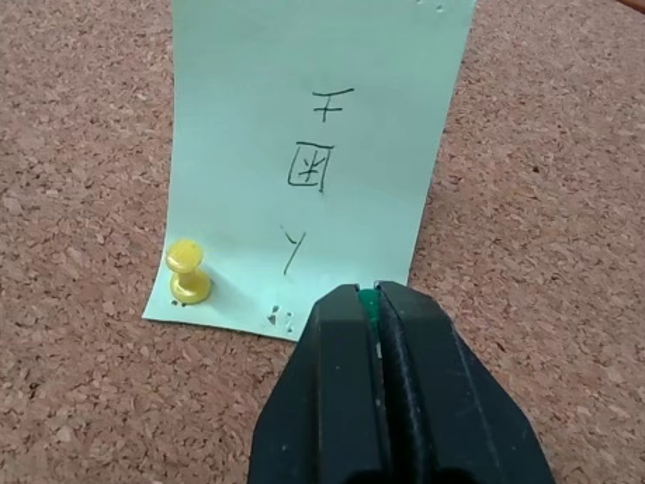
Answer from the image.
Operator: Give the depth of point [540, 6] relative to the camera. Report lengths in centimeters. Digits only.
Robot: 18.3
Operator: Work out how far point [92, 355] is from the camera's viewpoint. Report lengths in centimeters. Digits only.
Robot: 9.9
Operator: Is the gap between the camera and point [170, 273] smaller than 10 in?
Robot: yes
